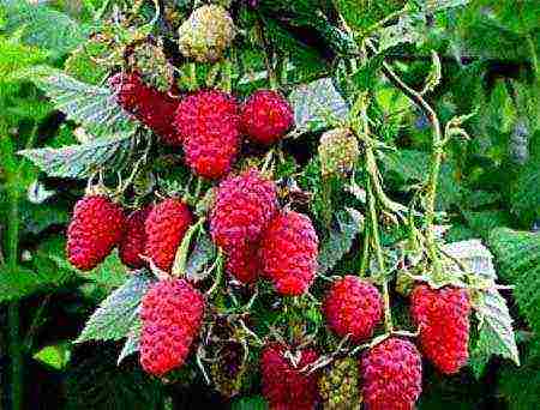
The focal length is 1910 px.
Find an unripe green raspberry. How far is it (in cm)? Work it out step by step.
Position in the image: (207, 34)
Edges: (186, 56), (226, 10)
Size in the image = sqrt((226 - 186)^2 + (56 - 10)^2) = 61 px
Actual size: about 1.9 cm
Distance from the camera = focal length * actual size / size in the image = 1910 * 1.9 / 61 = 59.5 cm
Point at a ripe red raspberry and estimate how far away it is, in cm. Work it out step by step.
Position in the image: (169, 324)
Edges: (156, 374), (180, 279)
Size in the image = sqrt((180 - 156)^2 + (374 - 279)^2) = 98 px
Actual size: about 2.9 cm
Distance from the camera = focal length * actual size / size in the image = 1910 * 2.9 / 98 = 56.5 cm
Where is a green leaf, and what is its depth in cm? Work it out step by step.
Position in the image: (486, 306)
Edges: (469, 240), (502, 356)
Size in the image = sqrt((502 - 469)^2 + (356 - 240)^2) = 121 px
Actual size: about 4.2 cm
Distance from the camera = focal length * actual size / size in the image = 1910 * 4.2 / 121 = 66.3 cm
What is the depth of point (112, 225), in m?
0.63
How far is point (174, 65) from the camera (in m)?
0.62
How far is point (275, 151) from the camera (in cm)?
60.2
